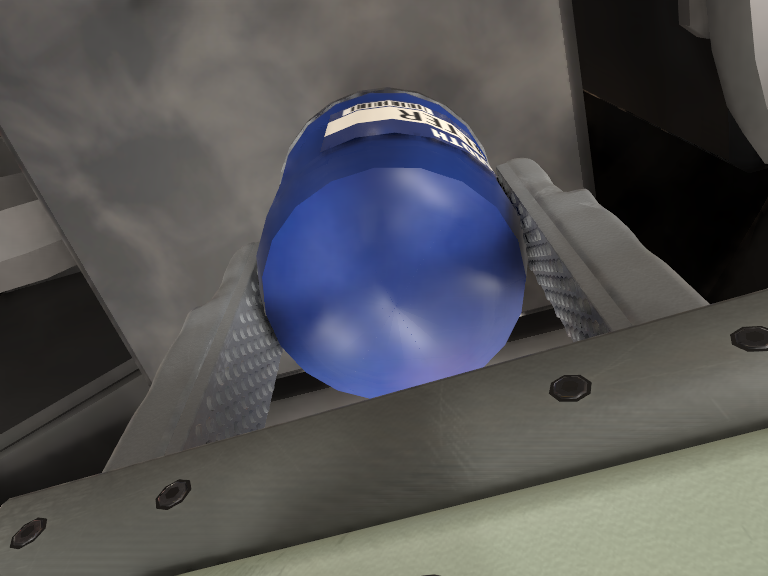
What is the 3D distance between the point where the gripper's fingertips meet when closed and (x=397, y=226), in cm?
4.8

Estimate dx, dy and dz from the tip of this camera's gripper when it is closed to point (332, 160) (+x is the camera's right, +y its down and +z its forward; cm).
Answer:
(-1.4, -1.5, -4.2)

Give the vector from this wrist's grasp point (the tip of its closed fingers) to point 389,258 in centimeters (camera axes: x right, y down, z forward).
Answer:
(0.0, 0.9, -4.5)

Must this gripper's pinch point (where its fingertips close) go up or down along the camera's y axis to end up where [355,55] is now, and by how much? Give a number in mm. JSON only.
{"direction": "up", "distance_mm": 90}

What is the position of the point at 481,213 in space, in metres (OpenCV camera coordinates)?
(0.023, -0.018, 0.139)

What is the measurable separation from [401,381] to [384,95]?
3.83 inches

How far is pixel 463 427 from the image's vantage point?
0.067m

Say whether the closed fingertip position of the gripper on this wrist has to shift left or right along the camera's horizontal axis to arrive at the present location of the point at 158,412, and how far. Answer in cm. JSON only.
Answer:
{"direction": "left", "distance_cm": 4.5}

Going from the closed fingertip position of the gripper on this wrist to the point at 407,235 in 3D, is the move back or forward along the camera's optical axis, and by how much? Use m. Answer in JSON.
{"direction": "back", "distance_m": 0.047}

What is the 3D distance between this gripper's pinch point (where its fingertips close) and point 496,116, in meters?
0.129

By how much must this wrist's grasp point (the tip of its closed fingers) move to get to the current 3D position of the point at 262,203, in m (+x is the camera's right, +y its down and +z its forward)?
(-0.064, -0.027, 0.114)

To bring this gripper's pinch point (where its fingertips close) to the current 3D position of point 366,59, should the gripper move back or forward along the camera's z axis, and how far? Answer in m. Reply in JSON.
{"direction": "forward", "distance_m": 0.084}

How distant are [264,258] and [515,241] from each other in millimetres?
63

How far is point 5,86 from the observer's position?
0.270 m

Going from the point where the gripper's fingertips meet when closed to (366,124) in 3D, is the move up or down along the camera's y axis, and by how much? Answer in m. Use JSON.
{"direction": "up", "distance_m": 0.029}

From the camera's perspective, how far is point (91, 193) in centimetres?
29.4

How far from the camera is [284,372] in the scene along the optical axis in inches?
13.70

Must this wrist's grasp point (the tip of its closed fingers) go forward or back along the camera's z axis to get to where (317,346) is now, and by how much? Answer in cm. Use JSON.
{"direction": "back", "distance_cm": 3.3}

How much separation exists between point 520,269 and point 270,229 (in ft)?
0.209

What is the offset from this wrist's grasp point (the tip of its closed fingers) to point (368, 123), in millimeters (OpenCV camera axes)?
(-6, -29, -24)
